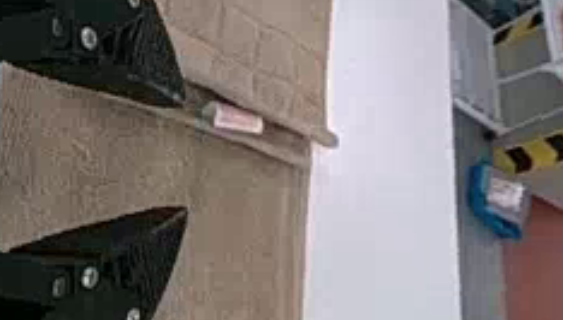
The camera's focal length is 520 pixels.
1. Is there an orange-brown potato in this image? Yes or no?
No.
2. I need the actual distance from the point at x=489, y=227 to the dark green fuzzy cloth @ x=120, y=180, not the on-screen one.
There isn't a dark green fuzzy cloth in this view.
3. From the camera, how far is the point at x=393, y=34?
Approx. 46.1 cm.
